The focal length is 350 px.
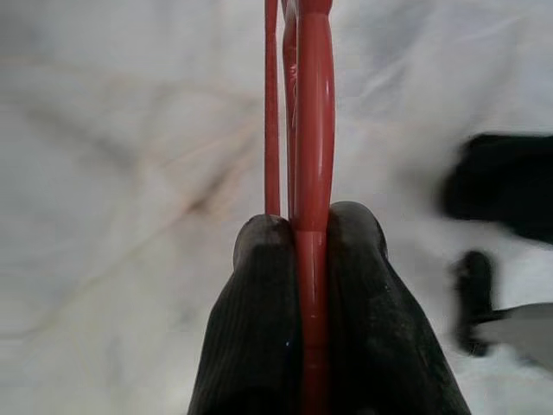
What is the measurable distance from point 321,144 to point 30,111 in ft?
3.24

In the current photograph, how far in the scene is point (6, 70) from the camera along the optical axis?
0.84 meters

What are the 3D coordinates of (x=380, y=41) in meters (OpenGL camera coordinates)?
(0.188, 0.310, -0.643)

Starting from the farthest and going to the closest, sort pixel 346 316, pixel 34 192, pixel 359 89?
pixel 34 192, pixel 359 89, pixel 346 316

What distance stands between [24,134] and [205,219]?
539mm

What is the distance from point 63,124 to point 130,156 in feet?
0.83

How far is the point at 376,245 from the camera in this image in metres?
0.07

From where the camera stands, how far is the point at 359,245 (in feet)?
0.23

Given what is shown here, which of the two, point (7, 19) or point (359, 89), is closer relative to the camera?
point (359, 89)

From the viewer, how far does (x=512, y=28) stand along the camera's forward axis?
0.71 meters

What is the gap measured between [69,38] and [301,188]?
3.266ft

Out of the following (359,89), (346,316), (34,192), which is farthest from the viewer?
(34,192)

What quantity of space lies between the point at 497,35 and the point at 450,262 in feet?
1.55

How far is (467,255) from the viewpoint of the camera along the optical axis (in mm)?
646

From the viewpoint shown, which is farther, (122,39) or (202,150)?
(122,39)

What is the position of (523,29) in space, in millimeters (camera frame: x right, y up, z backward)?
(509, 371, -720)

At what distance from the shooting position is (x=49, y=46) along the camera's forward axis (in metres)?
0.83

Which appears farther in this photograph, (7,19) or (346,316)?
(7,19)

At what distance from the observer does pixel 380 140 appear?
644 mm

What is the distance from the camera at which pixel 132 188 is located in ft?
2.21

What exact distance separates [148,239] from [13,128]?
49.5 centimetres

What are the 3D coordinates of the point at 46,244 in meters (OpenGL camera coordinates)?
(-0.508, -0.081, -0.748)

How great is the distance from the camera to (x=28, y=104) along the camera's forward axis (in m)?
0.83
